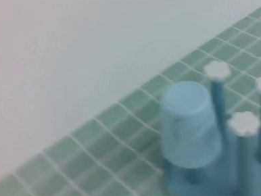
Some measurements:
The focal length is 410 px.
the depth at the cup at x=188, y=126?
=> 45.7 cm
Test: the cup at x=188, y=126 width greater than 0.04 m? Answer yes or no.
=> yes
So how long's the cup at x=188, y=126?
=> 10.1 cm
